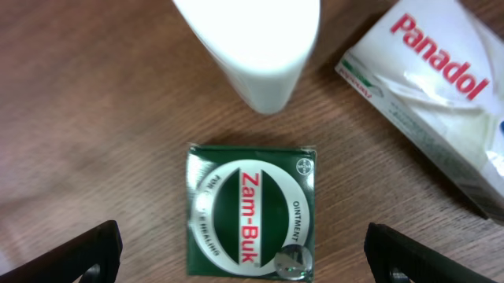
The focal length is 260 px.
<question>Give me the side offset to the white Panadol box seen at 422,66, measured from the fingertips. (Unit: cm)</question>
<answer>7.7 cm to the right</answer>
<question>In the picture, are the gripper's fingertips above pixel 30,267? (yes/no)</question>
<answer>Yes</answer>
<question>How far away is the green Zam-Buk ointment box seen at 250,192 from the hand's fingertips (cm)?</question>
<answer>Roughly 2.5 cm</answer>
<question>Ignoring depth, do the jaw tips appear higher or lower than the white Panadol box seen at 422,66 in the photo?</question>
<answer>Lower</answer>
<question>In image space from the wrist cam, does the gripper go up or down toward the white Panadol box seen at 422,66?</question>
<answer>Up</answer>
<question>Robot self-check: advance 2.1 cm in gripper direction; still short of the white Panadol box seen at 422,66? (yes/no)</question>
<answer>Yes</answer>
